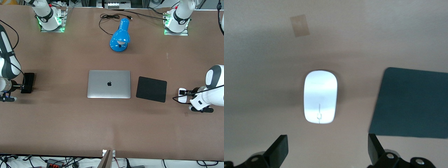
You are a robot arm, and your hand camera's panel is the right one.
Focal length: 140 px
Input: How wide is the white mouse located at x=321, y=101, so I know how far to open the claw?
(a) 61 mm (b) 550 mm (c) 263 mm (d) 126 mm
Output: a
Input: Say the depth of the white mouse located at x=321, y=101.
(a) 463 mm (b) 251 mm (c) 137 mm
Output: b
